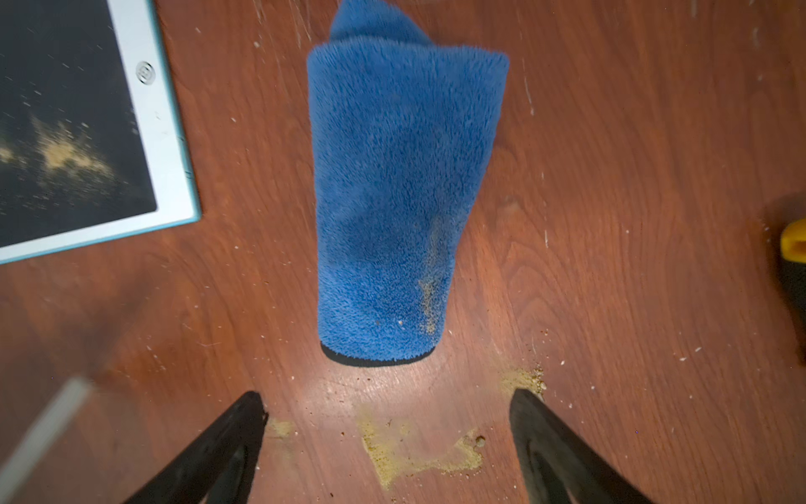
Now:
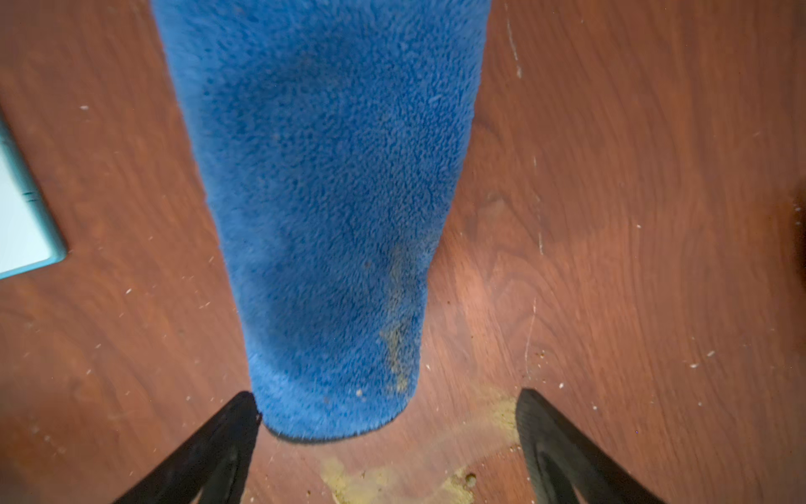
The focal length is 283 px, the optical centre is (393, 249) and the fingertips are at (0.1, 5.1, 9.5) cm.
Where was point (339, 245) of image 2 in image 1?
[400, 207]
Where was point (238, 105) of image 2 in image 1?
[352, 118]
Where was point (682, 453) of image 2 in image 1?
[677, 445]
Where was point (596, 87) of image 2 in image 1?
[591, 125]
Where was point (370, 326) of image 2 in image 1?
[413, 272]
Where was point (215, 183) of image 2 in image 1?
[326, 165]
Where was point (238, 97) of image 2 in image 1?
[353, 113]
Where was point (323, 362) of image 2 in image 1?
[379, 291]
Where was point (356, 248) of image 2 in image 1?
[411, 211]
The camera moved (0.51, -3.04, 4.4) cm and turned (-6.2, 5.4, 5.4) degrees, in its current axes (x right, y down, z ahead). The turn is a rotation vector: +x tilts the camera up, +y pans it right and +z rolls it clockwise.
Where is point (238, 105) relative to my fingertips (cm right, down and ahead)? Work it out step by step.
In image 1: (352, 118)
Lens distortion: small
Corrected for the turn = (352, 118) rotated by (6.2, -5.4, -5.4) degrees = (306, 82)
Disparity in x = 306 - 238 = 68 px
Pixels from centre = 306 - 393 = -87 px
Depth = (focal length * move right - pixels from centre * move ahead) / disparity = (283 * 0.51 - (-87) * 4.4) / 68 = (144.33 - (-382.8)) / 68 = 527.13 / 68 = 7.8 cm
Right of the camera: about -4.2 cm
Down from the camera: about -3.7 cm
From the fingertips = (right, down, depth) - fingertips = (-4.2, -3.7, 7.8) - (0.1, 5.1, 9.5) = (-4.3, -8.8, -1.7) cm
Between the fingers? no
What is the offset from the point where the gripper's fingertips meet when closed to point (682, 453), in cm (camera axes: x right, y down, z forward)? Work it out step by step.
In image 1: (677, 445)
Lens distortion: small
Corrected for the turn = (677, 445) rotated by (6.2, -5.4, -5.4) degrees = (627, 367)
Disparity in y = 367 - 453 = -86 px
Pixels from centre = 367 - 249 = 118 px
Depth = (focal length * move down - pixels from centre * move ahead) / disparity = (283 * (-3.04) - 118 * 4.4) / (-86) = (-860.32 - 519.2) / (-86) = -1379.52 / (-86) = 16.0 cm
Right of the camera: about 16.5 cm
Down from the camera: about 10.8 cm
From the fingertips = (right, down, depth) - fingertips = (16.5, 10.8, 16.0) - (0.1, 5.1, 9.5) = (16.4, 5.7, 6.5) cm
Between the fingers? no
